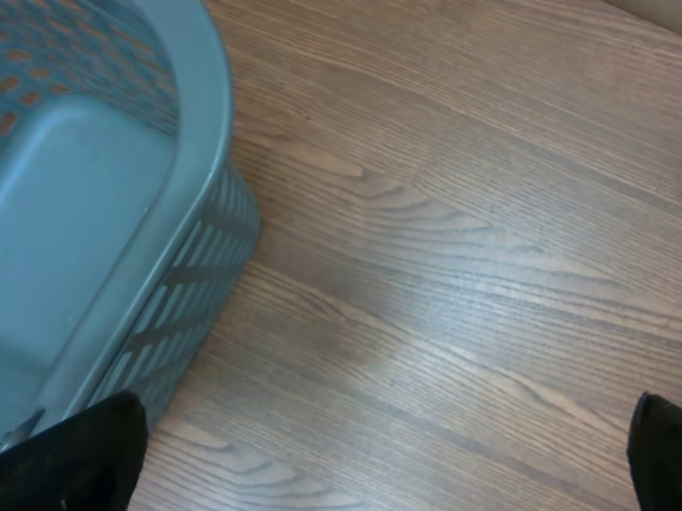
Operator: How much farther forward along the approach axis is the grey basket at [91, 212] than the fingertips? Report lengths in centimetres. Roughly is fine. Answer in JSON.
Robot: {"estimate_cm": 34}
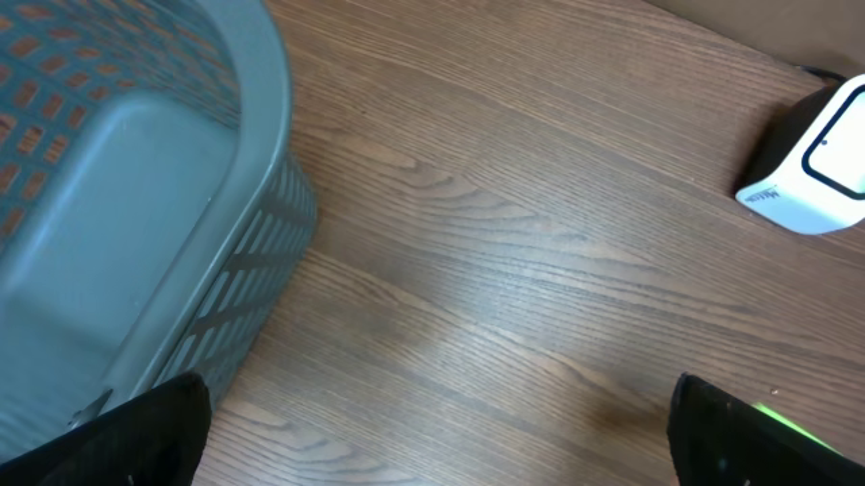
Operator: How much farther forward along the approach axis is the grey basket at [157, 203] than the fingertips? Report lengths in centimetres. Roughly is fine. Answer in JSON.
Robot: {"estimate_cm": 33}
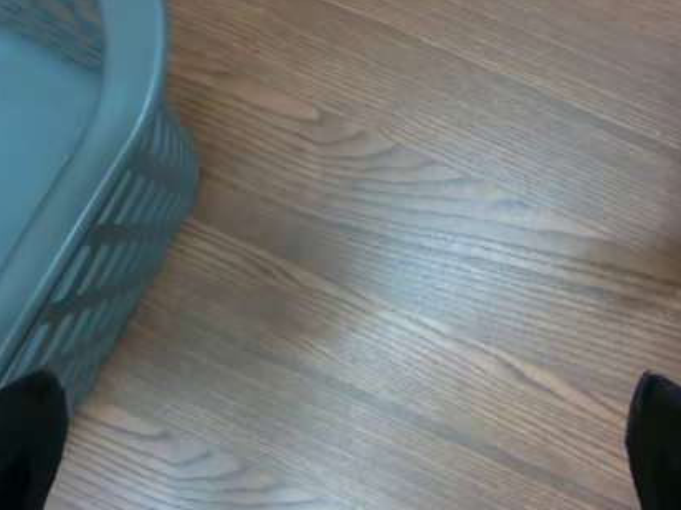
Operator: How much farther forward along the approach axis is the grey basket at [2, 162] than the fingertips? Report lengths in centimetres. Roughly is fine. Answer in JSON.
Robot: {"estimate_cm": 33}
